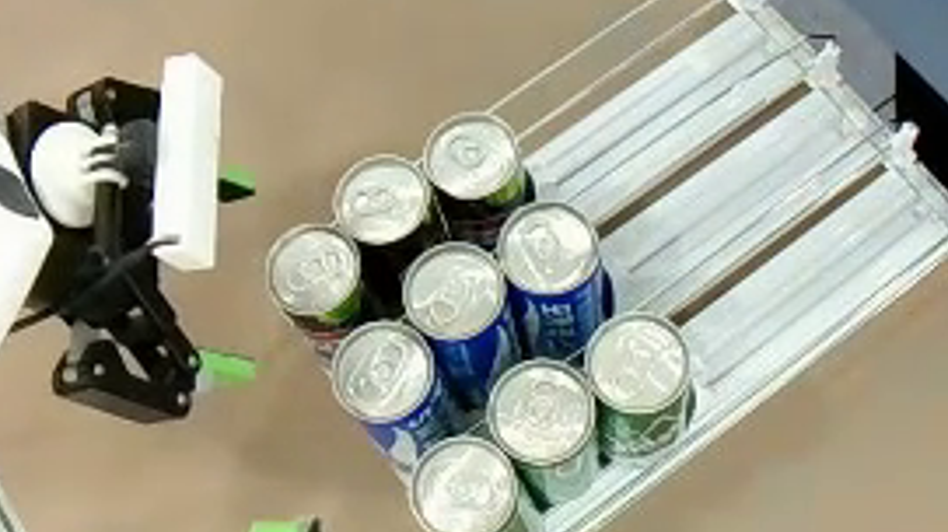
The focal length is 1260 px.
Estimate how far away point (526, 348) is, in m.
0.678
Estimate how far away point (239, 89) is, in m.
0.831
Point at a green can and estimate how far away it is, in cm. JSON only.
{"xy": [634, 362], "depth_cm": 60.6}
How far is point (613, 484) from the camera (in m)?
0.715
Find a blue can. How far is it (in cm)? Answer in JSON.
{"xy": [550, 250], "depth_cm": 63.1}
